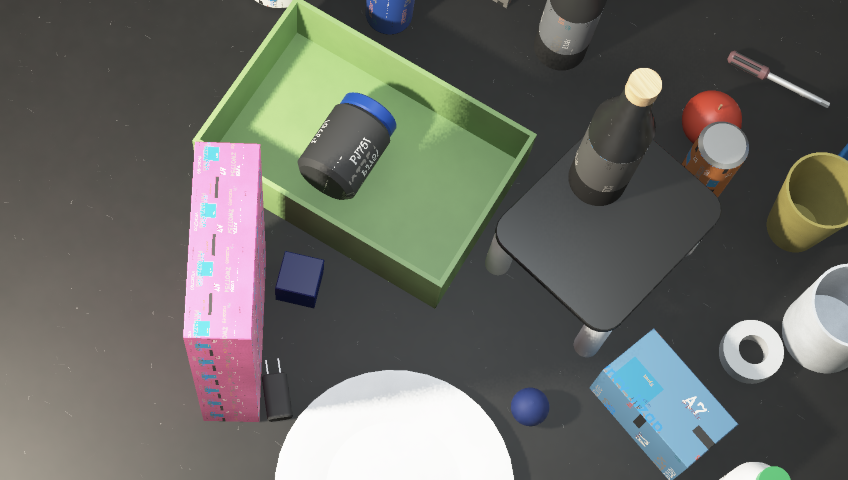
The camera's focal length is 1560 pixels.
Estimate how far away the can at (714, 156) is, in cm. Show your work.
Physical size ≈ 6.5 cm
Edge pixels: (699, 178), (736, 127)
Size in the image = √((736 - 699)² + (178 - 127)²) = 63 px
Distance from the camera = focal length × physical size / size in the image = 1560 × 6.5 / 63 = 161.0 cm
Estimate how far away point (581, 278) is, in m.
1.561
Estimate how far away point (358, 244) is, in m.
1.608
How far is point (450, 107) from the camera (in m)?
1.693
